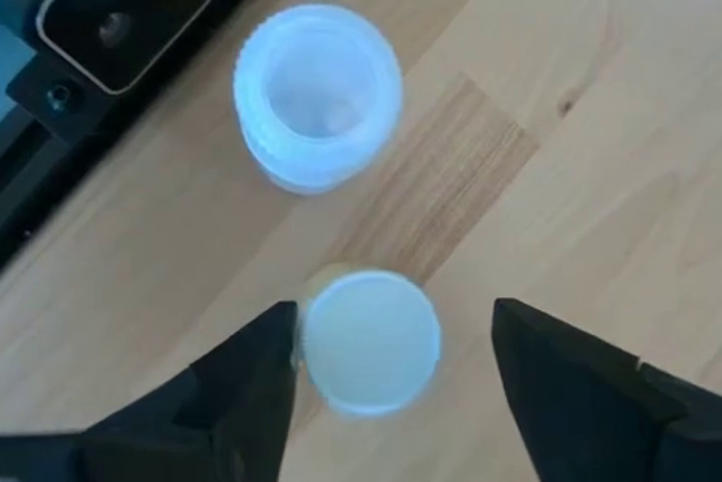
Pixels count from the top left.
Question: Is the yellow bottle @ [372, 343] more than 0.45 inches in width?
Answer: Yes

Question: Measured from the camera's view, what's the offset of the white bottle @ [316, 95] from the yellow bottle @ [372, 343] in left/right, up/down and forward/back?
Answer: Left by 0.4 inches; up by 1.7 inches; back by 0.1 inches

